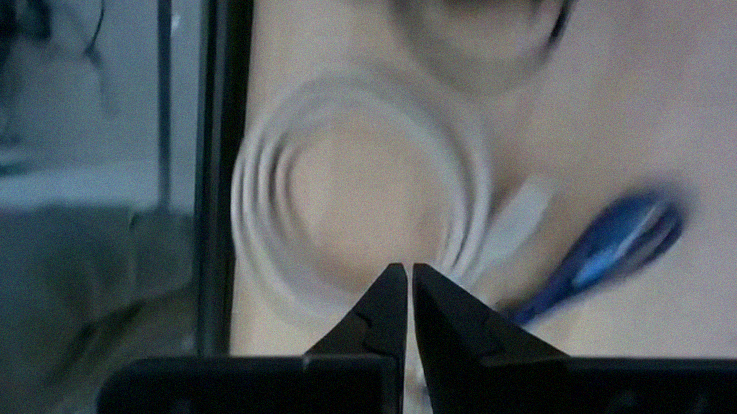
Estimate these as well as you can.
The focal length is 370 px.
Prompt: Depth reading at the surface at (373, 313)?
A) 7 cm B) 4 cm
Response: A) 7 cm

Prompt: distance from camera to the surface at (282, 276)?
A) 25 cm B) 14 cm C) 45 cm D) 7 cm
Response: A) 25 cm

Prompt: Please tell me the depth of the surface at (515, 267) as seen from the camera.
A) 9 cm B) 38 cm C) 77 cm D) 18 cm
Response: D) 18 cm

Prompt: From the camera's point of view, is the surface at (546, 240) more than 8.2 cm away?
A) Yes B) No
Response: A) Yes

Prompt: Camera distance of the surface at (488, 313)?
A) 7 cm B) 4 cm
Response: A) 7 cm

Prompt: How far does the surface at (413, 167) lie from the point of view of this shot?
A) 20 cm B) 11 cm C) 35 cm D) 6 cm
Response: A) 20 cm

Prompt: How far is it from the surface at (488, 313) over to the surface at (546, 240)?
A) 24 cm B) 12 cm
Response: B) 12 cm

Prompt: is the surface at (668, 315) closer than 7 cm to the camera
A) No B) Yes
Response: A) No

